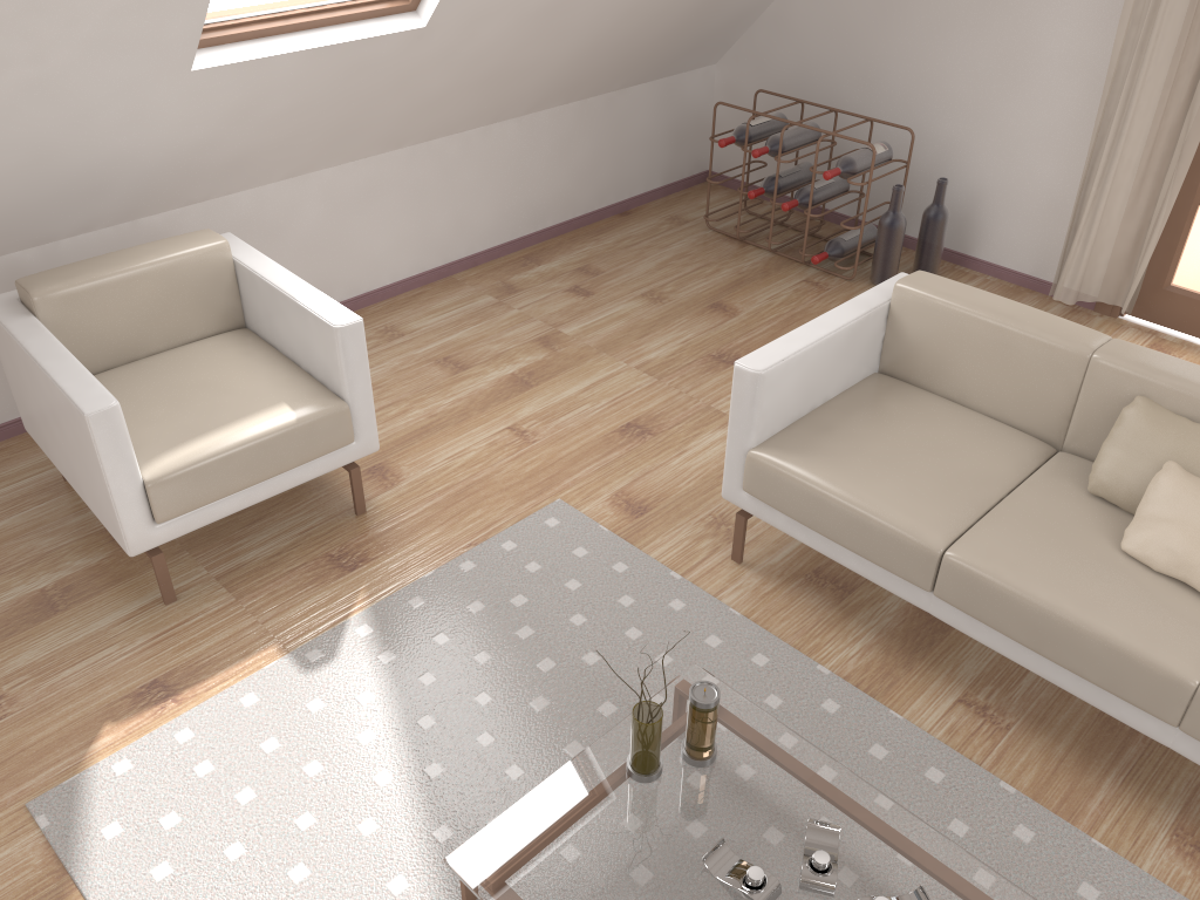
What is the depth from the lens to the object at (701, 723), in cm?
212.7
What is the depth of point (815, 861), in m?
1.936
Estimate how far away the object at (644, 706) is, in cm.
204.7
